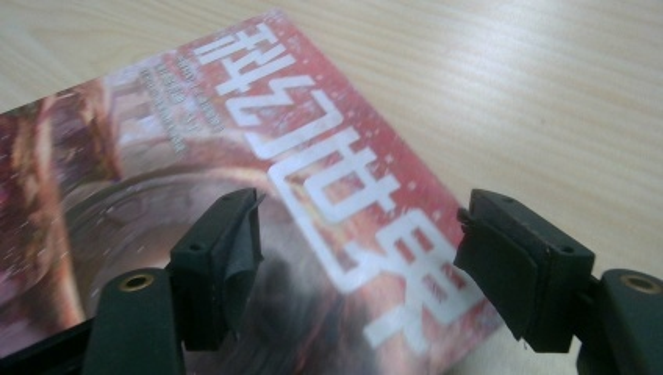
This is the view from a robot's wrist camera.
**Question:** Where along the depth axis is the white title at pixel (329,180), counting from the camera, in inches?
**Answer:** It's 5.1in away.

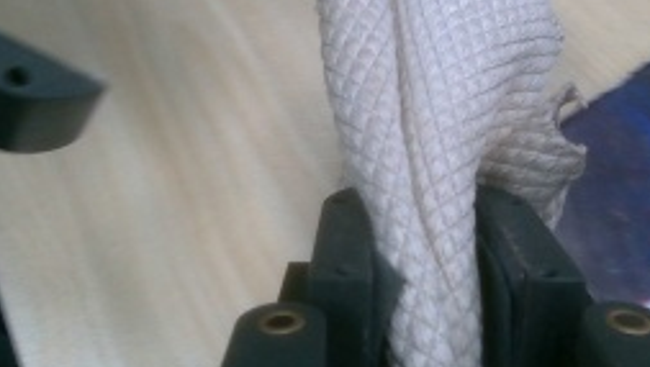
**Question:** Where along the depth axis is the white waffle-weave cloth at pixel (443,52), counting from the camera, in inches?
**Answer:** It's 3.3in away.

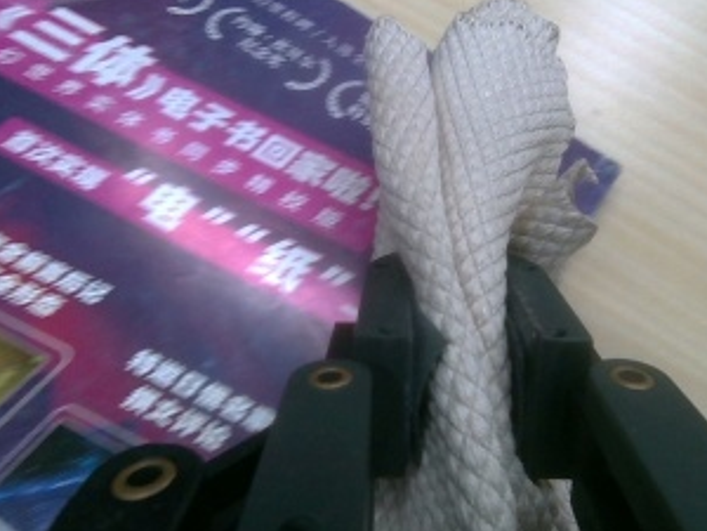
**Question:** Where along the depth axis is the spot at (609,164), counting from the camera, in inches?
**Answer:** It's 5.6in away.

